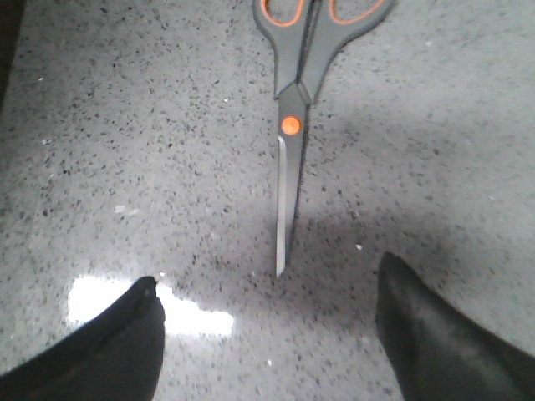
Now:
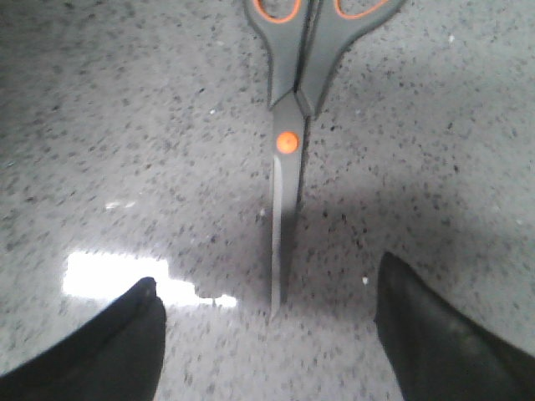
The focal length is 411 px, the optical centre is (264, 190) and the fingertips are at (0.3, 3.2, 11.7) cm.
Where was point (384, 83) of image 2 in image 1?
[372, 79]
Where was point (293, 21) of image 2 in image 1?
[295, 25]
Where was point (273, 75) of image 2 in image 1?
[278, 69]
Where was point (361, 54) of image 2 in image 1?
[353, 55]
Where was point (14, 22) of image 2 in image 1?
[56, 22]
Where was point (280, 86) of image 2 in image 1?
[284, 78]
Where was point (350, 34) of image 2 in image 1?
[343, 37]
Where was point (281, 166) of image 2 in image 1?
[286, 146]
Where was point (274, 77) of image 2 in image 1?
[279, 71]
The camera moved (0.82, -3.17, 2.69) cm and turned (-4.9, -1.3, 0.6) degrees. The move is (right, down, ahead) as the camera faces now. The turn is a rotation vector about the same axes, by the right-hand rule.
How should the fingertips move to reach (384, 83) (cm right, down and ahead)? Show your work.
Same point in image 1: (372, 79)
Lens distortion: small
Corrected for the turn = (372, 79) rotated by (4.9, 1.3, -0.6) degrees = (384, 38)
Shift in y = 38 - 83 = -45 px
Pixels from centre = 38 - 190 = -152 px
Depth = (focal length × move down - pixels from centre × move ahead) / shift = (411 × (-3.17) - (-152) × 2.69) / (-45) = (-1302.87 - (-408.88)) / (-45) = -893.99 / (-45) = 19.9 cm
Right of the camera = (x - centre x) × depth / focal length = (384 - 264) × 19.9 / 411 = 5.8 cm
Down from the camera = (y - centre y) × depth / focal length = (83 - 190) × 19.9 / 411 = -5.2 cm
From the fingertips = (right, down, depth) - fingertips = (5.8, -5.2, 19.9) - (0.3, 3.2, 11.7) = (5.5, -8.4, 8.2) cm
If I closed now, would that point be between the fingertips? no
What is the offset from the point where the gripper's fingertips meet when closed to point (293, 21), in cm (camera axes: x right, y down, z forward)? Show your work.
Same point in image 1: (295, 25)
Lens distortion: small
Corrected for the turn = (295, 25) rotated by (4.9, 1.3, -0.6) degrees = (304, -18)
Shift in y = -18 - 21 = -39 px
Pixels from centre = -18 - 190 = -208 px
Depth = (focal length × move down - pixels from centre × move ahead) / shift = (411 × (-3.17) - (-208) × 2.69) / (-39) = (-1302.87 - (-559.52)) / (-39) = -743.35 / (-39) = 19.1 cm
Right of the camera = (x - centre x) × depth / focal length = (293 - 264) × 19.1 / 411 = 1.3 cm
Down from the camera = (y - centre y) × depth / focal length = (21 - 190) × 19.1 / 411 = -7.9 cm
From the fingertips = (right, down, depth) - fingertips = (1.3, -7.9, 19.1) - (0.3, 3.2, 11.7) = (1.0, -11.1, 7.4) cm
If I closed now, would that point be between the fingertips? no
